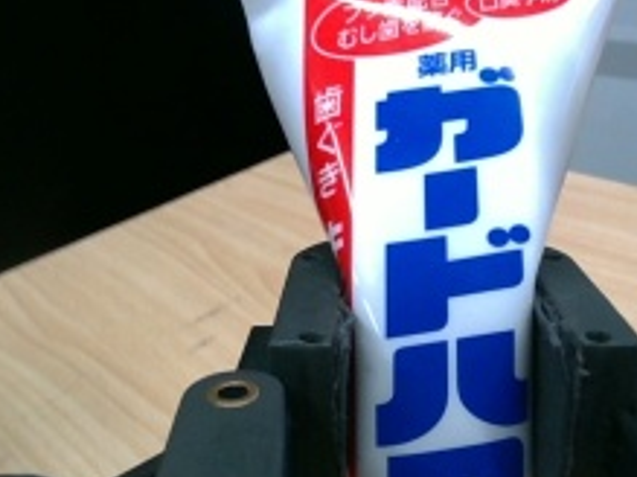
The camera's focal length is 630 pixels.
The surface at (7, 129) sits 1.17 m from the camera.
The z-distance from the camera to the surface at (24, 126) is 1.19 m.
For the surface at (53, 443) versus the surface at (475, 50), the deeper object is the surface at (53, 443).
The photo places the surface at (490, 213) at a depth of 0.08 m.
The range from the camera to the surface at (114, 143) is 1.32 m.
